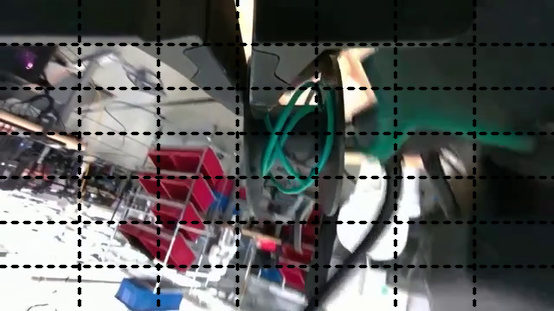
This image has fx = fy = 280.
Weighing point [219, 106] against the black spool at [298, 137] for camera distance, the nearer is the black spool at [298, 137].
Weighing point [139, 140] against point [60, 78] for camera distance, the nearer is point [60, 78].
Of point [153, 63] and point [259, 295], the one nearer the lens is point [153, 63].
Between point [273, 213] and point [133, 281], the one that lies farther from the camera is point [273, 213].
